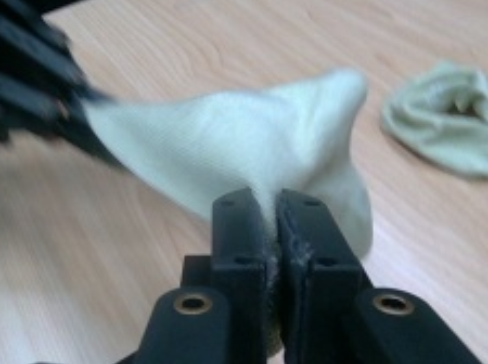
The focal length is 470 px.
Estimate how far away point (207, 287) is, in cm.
8.0
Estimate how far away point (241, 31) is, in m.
0.429
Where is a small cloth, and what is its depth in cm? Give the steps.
Pixel: (450, 111)
Edge pixels: (440, 163), (478, 69)
Apparent span = sqrt((478 - 440)**2 + (163 - 69)**2) = 101 px
Physical span ~ 6.6 cm
Distance = focal length * physical span / apparent span = 470 * 6.6 / 101 = 30.7 cm
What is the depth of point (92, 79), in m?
0.402
